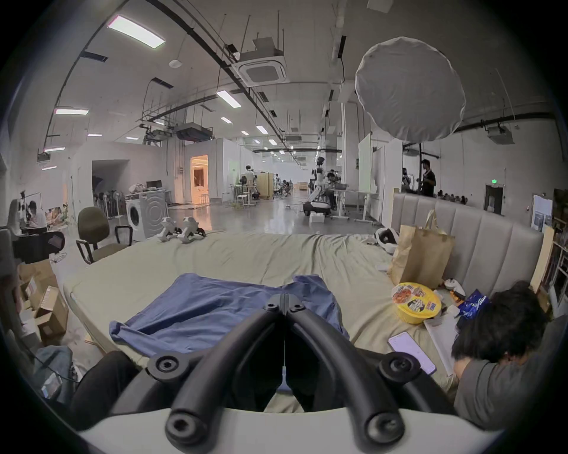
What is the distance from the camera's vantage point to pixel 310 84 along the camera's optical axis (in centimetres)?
518.6

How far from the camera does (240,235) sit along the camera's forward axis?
4.062 feet

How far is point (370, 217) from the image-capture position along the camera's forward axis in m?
4.193

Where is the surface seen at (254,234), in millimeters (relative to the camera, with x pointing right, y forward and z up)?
(-222, 1256, -54)

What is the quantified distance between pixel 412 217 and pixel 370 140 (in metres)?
3.580

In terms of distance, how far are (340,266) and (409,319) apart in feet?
1.377

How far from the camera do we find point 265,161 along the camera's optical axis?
7.288 meters

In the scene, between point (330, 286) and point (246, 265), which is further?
point (246, 265)

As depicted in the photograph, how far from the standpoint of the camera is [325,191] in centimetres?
449.4

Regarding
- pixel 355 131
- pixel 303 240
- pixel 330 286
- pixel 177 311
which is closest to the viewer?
pixel 177 311

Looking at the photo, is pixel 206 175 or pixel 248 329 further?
pixel 206 175

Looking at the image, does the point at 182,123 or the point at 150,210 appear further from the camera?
the point at 182,123

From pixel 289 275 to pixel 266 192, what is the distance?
6.755 m

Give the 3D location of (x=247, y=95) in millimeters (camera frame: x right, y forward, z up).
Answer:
(-1098, 4016, 3983)

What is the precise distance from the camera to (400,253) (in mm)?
546

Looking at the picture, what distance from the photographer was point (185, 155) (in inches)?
268.52

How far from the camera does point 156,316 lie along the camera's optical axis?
0.382 m

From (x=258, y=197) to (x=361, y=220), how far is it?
4.542 metres

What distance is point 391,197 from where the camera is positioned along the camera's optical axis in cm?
274.6

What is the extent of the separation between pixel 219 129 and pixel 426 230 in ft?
28.573

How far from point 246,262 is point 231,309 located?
0.342 meters

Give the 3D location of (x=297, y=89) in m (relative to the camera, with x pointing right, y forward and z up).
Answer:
(0.554, 5.539, 5.840)

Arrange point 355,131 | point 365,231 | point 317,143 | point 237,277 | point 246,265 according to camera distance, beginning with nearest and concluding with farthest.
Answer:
point 237,277 → point 246,265 → point 365,231 → point 355,131 → point 317,143
